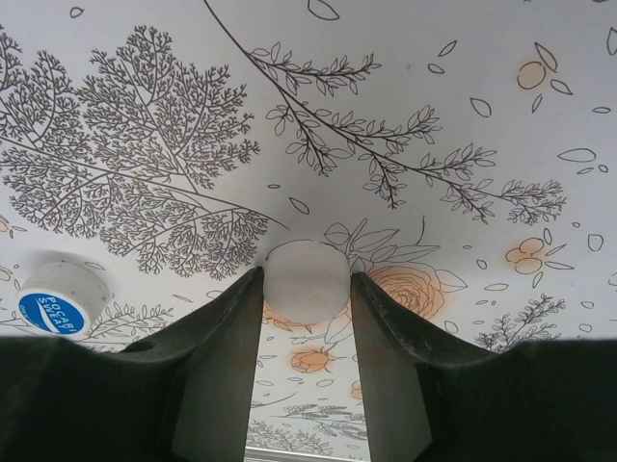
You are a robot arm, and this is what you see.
Operator: What's the distance between the gripper's fingertips and the blue cap at x=58, y=300? Report lengths in cm. Tell me briefly.
Robot: I'd put it at 9.5 cm.
Operator: Relative to the gripper, how far over to the left or right is the white cap at x=308, y=281? Report lengths in cm. Tell me briefly.
Robot: Roughly 0.1 cm to the right.
